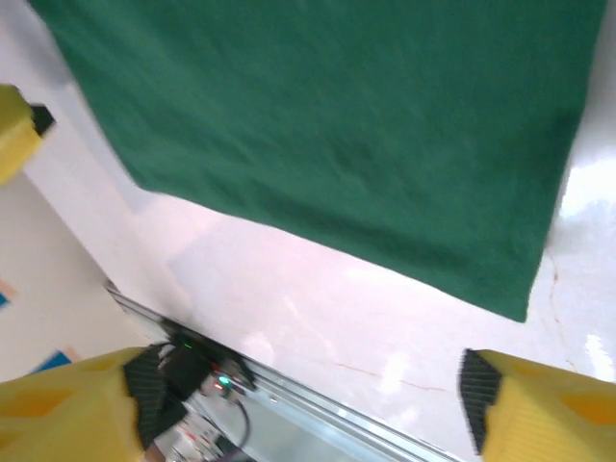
Need to know how much deeper the surface at (430,218) is than the surface at (519,35).
A. 5 cm
B. 3 cm
Answer:
A
Need to know how much deeper the surface at (55,223) is than the surface at (487,247).
A. 74 cm
B. 106 cm
C. 51 cm
D. 152 cm
Answer:
C
Need to know how much deeper the surface at (95,312) is than the surface at (484,206).
A. 240 cm
B. 485 cm
C. 59 cm
D. 119 cm
Answer:
C
